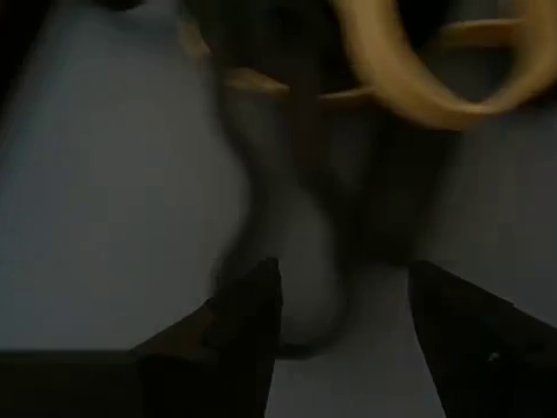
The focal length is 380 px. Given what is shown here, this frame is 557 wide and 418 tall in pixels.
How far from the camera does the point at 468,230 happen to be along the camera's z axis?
0.386 feet

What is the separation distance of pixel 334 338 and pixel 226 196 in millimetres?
63

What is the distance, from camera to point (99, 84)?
0.513ft

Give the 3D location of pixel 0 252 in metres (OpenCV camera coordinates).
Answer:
(-0.114, 0.018, 0.165)

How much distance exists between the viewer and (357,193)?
0.124m

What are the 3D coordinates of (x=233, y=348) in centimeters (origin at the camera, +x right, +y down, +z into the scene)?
(-0.7, 2.3, 6.2)

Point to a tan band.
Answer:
(440, 80)

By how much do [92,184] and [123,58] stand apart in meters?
0.051

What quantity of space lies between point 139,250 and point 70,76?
7.7 cm

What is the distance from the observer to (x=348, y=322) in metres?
0.127

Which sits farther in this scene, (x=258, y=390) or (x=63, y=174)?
(x=63, y=174)

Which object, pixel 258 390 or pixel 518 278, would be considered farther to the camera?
pixel 518 278

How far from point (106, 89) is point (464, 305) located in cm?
15.0

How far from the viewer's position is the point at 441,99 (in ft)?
0.291

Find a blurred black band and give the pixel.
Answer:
(312, 174)

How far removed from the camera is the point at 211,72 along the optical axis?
142 mm

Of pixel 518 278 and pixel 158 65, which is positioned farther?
pixel 158 65

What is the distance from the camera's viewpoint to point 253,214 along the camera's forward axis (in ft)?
0.449

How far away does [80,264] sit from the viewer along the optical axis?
155 millimetres
